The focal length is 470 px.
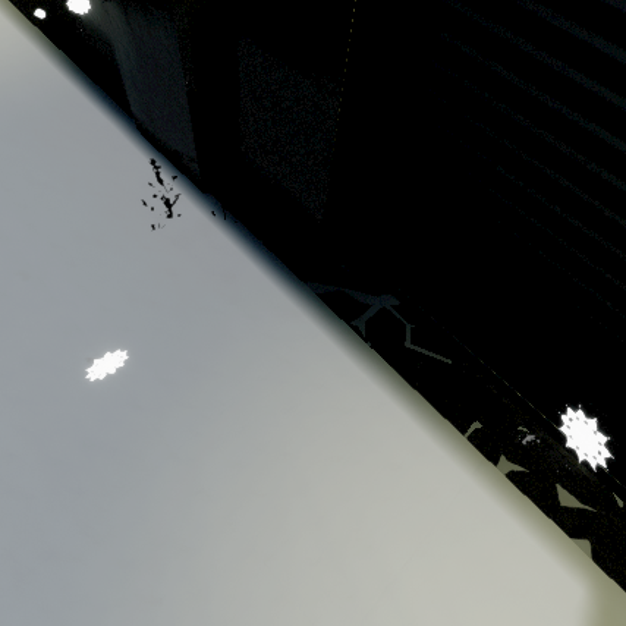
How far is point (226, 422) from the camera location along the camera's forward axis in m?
2.83

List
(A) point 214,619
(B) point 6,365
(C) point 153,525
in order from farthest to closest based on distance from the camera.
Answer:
(B) point 6,365
(C) point 153,525
(A) point 214,619

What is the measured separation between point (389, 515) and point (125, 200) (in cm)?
278

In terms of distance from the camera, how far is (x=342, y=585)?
2508 mm

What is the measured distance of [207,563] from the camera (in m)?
2.51

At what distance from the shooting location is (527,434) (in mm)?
3050

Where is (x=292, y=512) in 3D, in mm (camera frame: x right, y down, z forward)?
(-93, 1030, 2636)

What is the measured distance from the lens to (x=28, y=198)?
3463 mm

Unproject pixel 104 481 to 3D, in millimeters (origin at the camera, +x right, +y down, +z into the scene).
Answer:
(-1055, 844, 2647)

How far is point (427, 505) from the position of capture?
8.82 feet

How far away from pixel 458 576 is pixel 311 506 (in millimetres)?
831

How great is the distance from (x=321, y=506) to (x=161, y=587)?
0.82 m

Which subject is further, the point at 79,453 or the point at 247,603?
the point at 79,453

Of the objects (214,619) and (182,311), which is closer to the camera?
(214,619)

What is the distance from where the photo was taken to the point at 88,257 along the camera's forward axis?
3.27 metres

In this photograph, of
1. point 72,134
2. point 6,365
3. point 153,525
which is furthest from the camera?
point 72,134

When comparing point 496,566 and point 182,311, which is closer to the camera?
point 496,566

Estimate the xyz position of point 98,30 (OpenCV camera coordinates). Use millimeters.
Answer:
(-1762, -2352, 3800)

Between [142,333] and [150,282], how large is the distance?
374 mm

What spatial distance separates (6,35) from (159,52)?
8.68 ft

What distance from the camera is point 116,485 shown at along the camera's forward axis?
265 centimetres

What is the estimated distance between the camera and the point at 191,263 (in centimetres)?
333

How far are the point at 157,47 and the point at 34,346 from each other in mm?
1925
